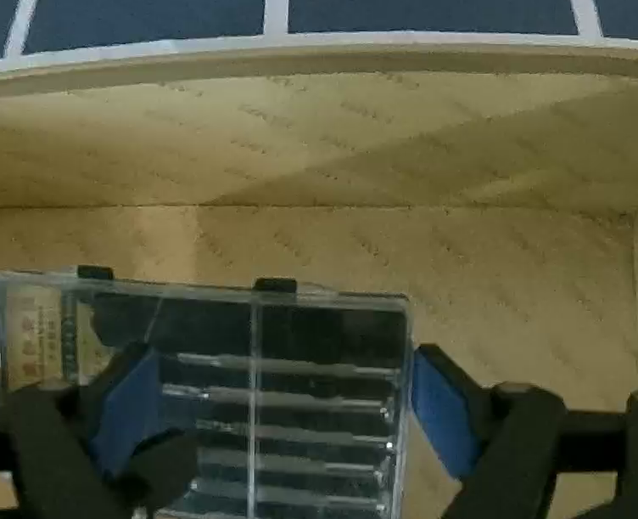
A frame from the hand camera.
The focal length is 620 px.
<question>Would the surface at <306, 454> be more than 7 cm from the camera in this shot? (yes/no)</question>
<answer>yes</answer>
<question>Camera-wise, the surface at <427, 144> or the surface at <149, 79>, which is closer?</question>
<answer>The nearer one is the surface at <149, 79>.</answer>
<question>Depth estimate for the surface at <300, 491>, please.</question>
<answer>It's roughly 15.1 cm from the lens.</answer>
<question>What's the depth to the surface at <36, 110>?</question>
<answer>It's roughly 19.3 cm from the lens.</answer>
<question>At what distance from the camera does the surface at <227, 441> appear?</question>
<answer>Roughly 15.3 cm from the viewpoint.</answer>
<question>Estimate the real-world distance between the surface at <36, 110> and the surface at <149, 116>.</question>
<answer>4.0 cm</answer>
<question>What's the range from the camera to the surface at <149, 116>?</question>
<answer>19.8 cm.</answer>
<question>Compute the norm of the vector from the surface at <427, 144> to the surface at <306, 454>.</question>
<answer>Approximately 11.3 cm.</answer>
